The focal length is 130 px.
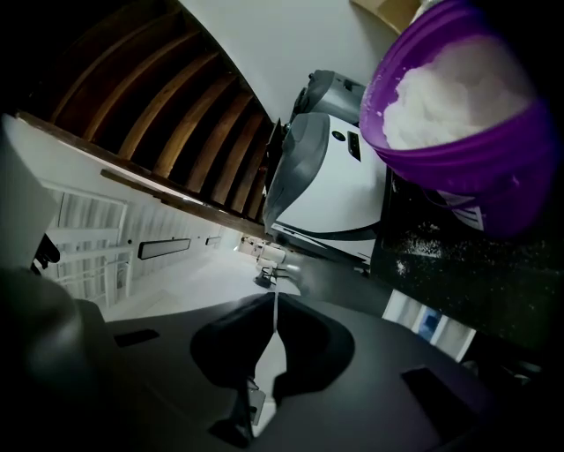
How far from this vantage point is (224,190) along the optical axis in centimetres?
118.9

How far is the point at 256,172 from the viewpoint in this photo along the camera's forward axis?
148.2 cm

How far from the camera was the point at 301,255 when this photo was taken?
2.789m

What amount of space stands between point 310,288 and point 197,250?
10.471 feet

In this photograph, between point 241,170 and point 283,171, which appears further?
point 241,170

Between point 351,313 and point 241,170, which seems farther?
point 241,170

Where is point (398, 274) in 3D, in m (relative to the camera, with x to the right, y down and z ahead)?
(0.183, 0.070, 0.156)

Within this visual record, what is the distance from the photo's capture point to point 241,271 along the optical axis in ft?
11.623

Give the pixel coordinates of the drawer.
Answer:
(431, 327)

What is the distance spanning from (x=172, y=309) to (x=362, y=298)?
227.0 cm

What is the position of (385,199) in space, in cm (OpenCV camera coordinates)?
(21.6, -6.1, 22.3)

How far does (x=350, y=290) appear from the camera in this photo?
46.35 inches

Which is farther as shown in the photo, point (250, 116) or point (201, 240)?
point (201, 240)

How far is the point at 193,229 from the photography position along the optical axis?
2847 millimetres

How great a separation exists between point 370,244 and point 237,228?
4.298 feet

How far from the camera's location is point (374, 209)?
37.7 cm

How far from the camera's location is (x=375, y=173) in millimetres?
372

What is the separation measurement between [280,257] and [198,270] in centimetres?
232.4

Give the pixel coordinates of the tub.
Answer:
(457,114)
